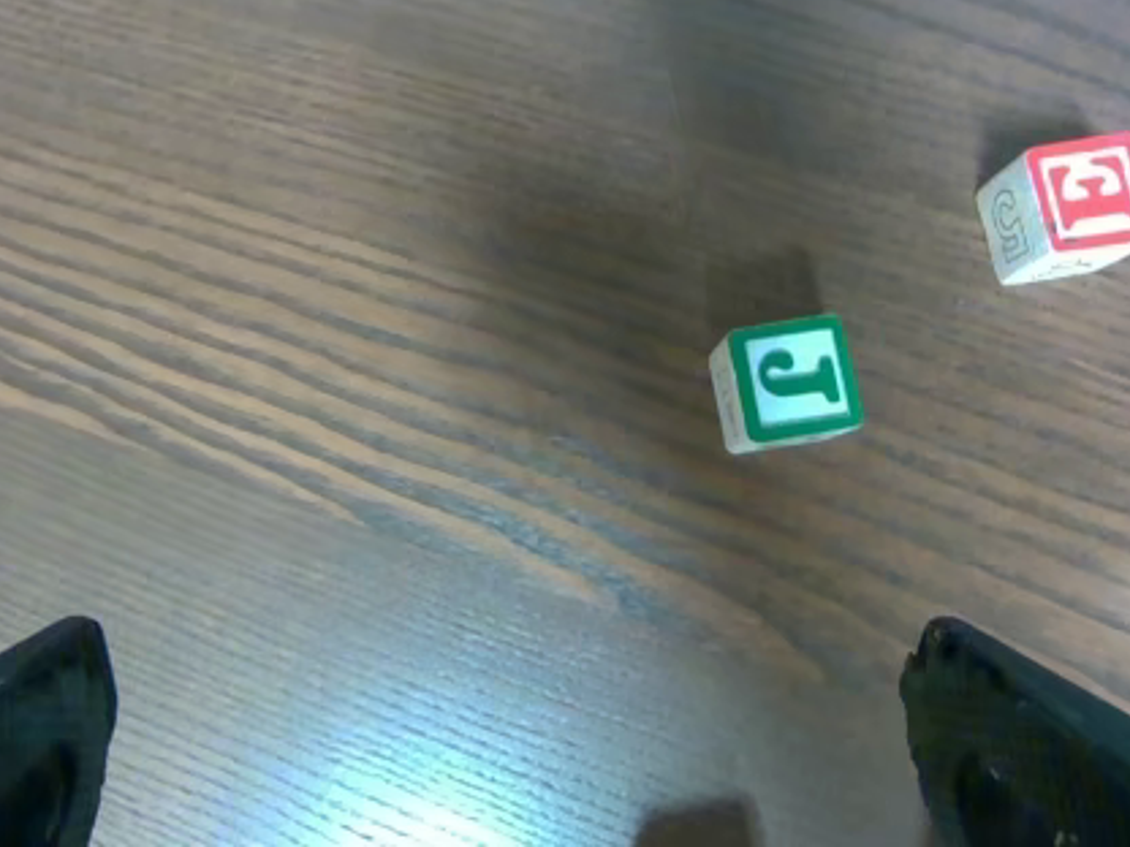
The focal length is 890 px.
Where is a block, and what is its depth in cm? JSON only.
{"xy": [780, 362], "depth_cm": 22.7}
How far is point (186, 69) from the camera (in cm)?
29.0
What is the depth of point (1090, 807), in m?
0.063
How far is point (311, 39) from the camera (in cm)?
28.8
